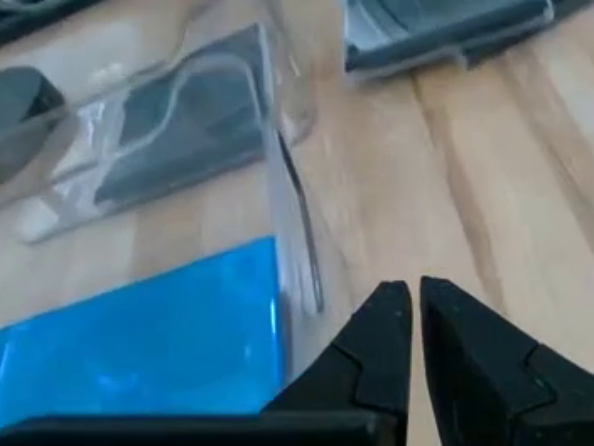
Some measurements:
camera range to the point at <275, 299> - 0.253 m
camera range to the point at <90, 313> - 0.297 m
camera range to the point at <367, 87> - 0.343 m
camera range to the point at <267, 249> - 0.272 m
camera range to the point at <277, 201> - 0.316 m
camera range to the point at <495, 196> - 0.254 m
